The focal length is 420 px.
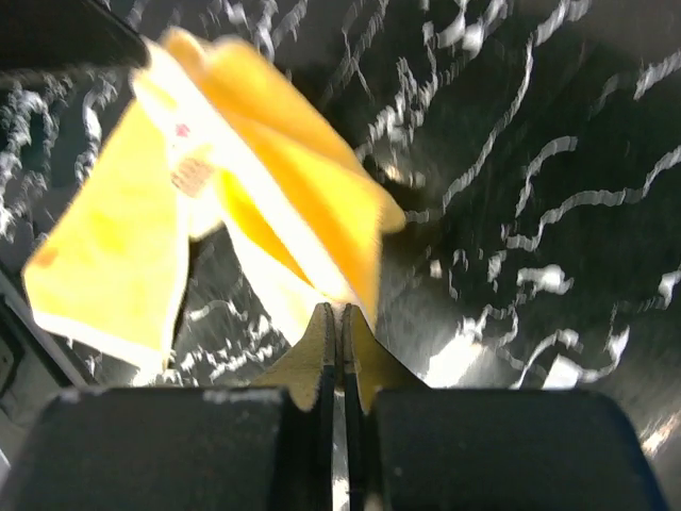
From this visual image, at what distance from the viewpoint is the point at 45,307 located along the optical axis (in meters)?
0.33

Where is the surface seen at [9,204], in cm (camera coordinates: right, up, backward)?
(-31.0, 5.1, -38.1)

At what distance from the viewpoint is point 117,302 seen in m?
0.31

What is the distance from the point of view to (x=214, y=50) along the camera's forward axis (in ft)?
0.72

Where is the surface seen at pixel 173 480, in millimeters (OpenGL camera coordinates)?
(-12, -16, -30)

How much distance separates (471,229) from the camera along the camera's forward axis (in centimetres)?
21.4

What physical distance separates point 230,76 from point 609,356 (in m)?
0.23

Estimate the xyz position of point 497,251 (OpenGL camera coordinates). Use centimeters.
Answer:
(7.7, 0.4, -21.0)

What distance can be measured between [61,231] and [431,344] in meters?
0.28

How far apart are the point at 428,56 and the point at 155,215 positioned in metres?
0.20

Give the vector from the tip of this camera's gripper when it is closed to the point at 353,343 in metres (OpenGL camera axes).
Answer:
(0.004, -0.002, 0.044)

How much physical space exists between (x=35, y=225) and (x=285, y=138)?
0.31 m

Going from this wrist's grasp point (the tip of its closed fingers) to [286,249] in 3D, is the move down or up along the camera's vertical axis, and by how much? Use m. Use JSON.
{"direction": "up", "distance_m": 0.024}

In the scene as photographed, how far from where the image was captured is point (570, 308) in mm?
197

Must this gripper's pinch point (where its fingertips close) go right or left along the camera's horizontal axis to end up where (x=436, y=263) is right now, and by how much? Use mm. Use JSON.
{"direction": "right", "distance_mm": 51}

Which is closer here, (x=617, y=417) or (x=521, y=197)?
(x=617, y=417)

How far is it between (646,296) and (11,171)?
0.49 metres

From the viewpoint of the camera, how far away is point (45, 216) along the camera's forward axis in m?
0.36

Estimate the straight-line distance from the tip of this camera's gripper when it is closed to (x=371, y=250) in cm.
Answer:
3.5

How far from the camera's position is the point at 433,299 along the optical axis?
0.23 metres

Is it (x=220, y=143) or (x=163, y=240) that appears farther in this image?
(x=163, y=240)

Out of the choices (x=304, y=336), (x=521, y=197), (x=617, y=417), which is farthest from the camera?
(x=521, y=197)

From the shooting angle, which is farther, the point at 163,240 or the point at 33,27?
the point at 163,240

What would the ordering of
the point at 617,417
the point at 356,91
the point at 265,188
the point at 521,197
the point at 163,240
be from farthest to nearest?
the point at 163,240 → the point at 356,91 → the point at 521,197 → the point at 265,188 → the point at 617,417

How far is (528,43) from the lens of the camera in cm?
19.6

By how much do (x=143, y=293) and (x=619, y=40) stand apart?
0.32 meters

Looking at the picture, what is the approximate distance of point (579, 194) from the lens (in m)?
0.19
